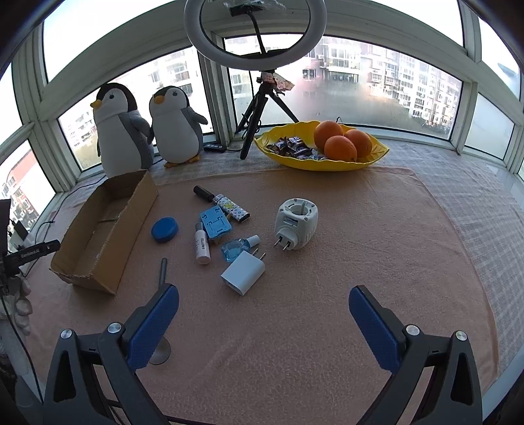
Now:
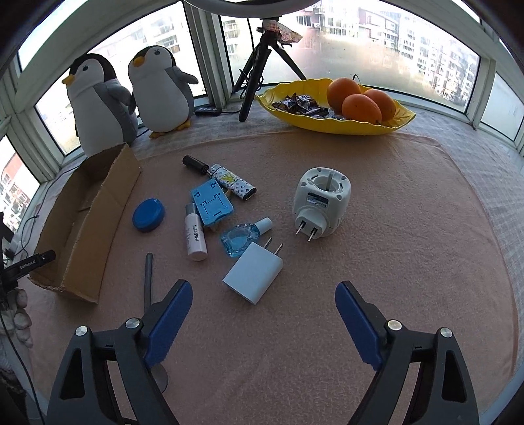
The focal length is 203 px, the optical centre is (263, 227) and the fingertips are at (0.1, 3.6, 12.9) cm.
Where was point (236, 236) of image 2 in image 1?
[233, 248]
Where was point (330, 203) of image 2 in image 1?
[299, 223]
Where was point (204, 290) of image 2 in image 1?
[206, 285]
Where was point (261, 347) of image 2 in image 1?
[246, 327]
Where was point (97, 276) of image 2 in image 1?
[118, 273]
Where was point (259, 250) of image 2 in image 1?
[247, 256]
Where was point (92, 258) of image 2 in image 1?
[116, 258]
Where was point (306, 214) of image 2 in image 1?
[282, 231]
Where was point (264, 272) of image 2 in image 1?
[251, 272]
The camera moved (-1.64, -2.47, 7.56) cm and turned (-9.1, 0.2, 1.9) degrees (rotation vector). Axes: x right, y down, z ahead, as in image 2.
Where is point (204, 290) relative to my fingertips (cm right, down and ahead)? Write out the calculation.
Same point in image 1: (206, 285)
Lens distortion: small
Corrected for the turn = (206, 285) rotated by (9.1, -0.2, -1.9) degrees = (208, 253)
Shift in y = 253 − 290 = -37 px
Pixels from centre = 253 − 227 = 26 px
Depth = (focal length × move down − pixels from centre × move ahead) / shift = (203 × (-2.47) − 26 × 7.56) / (-37) = (-501.41 − 196.56) / (-37) = -697.97 / (-37) = 18.9 cm
Right of the camera ≈ -5.8 cm
Down from the camera ≈ 6.3 cm
Offset = (right, down, depth) − fingertips = (-5.8, 6.3, 18.9) − (0.1, 3.6, 12.9) = (-5.9, 2.7, 6.0) cm
Would the fingertips close on that exact spot? no
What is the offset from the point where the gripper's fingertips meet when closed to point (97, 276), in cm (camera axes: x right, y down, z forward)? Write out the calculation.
Same point in image 1: (118, 273)
Lens distortion: large, but it mostly cancels out here
Corrected for the turn = (118, 273) rotated by (9.1, -0.2, -1.9) degrees = (122, 245)
Shift in y = 245 − 276 = -31 px
Pixels from centre = 245 − 227 = 18 px
Depth = (focal length × move down − pixels from centre × move ahead) / shift = (203 × (-2.47) − 18 × 7.56) / (-31) = (-501.41 − 136.08) / (-31) = -637.49 / (-31) = 20.6 cm
Right of the camera ≈ -23.1 cm
Down from the camera ≈ 6.7 cm
Offset = (right, down, depth) − fingertips = (-23.1, 6.7, 20.6) − (0.1, 3.6, 12.9) = (-23.2, 3.1, 7.7) cm
Would the fingertips close on that exact spot? no
